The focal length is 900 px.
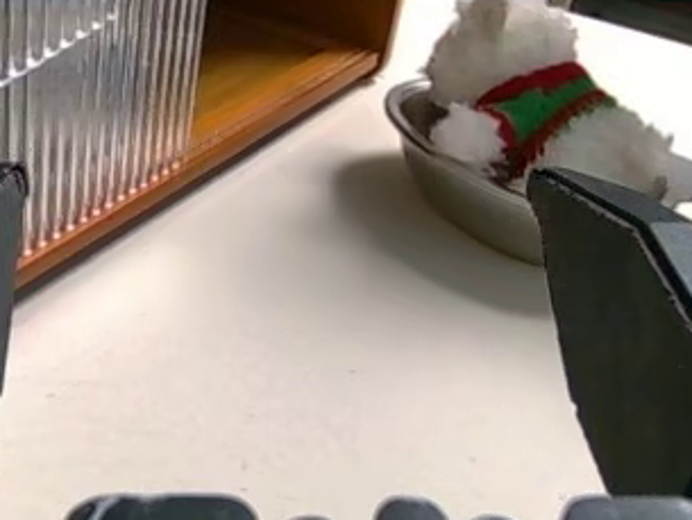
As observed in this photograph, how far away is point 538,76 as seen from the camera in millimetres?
430

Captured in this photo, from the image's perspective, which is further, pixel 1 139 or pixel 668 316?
pixel 1 139

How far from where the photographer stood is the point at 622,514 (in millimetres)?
67

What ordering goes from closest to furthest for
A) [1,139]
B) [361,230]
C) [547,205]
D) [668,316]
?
[668,316] < [547,205] < [1,139] < [361,230]

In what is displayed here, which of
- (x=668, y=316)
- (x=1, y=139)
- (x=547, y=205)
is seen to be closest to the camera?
(x=668, y=316)

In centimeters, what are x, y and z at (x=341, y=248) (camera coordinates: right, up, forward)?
(-0.3, 0.5, 39.6)

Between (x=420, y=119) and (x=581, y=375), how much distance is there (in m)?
0.37

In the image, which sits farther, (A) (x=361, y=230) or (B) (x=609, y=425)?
(A) (x=361, y=230)

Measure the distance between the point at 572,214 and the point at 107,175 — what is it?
267mm

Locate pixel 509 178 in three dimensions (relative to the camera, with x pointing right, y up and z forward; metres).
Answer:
(0.074, 0.039, 0.425)

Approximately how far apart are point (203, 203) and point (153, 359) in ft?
0.38

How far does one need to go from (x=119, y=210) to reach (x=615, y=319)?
286mm

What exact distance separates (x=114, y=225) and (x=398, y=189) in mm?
157

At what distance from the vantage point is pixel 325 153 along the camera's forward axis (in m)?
0.48

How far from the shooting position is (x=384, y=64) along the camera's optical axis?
585 mm

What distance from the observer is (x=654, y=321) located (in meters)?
0.09

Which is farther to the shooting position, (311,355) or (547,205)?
(311,355)

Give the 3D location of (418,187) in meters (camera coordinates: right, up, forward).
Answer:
(0.035, 0.037, 0.456)

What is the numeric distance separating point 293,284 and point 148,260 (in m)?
0.06

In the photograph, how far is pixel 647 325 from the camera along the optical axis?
0.289ft

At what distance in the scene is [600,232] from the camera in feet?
0.32

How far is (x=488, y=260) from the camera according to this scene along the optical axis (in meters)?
0.41

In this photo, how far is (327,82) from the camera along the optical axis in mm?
520
